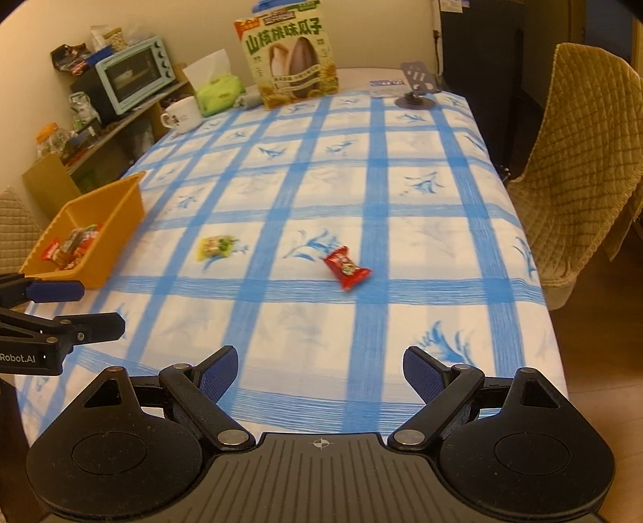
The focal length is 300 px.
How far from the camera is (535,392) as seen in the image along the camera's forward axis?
0.226ft

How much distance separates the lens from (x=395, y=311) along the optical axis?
0.817 feet

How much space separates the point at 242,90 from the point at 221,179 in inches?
18.14

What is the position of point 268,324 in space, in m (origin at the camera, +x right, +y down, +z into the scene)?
(-0.047, 0.041, 0.263)

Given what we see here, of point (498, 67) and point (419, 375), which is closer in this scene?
point (419, 375)

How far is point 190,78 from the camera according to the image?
0.65 m

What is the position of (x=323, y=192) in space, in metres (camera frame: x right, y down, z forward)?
(0.003, -0.108, 0.370)

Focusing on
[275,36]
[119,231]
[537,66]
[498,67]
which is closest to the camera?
[119,231]

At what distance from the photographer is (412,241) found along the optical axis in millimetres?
293

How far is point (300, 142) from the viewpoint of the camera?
47.7 cm

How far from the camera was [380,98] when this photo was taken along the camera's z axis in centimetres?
56.5

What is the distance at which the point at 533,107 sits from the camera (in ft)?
6.61

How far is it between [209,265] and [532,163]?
941 mm

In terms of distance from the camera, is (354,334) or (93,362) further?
(93,362)

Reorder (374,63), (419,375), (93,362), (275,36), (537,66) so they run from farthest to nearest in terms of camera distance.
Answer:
(537,66) > (374,63) > (275,36) > (93,362) > (419,375)

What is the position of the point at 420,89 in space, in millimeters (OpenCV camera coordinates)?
(192, -365, 476)

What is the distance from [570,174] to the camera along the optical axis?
0.54 metres

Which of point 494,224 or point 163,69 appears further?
point 163,69

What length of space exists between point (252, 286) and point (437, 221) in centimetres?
20.6

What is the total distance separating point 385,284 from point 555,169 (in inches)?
29.55

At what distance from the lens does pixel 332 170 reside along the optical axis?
399 mm

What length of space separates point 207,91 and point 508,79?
3.140 ft

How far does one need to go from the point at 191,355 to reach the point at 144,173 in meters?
0.32
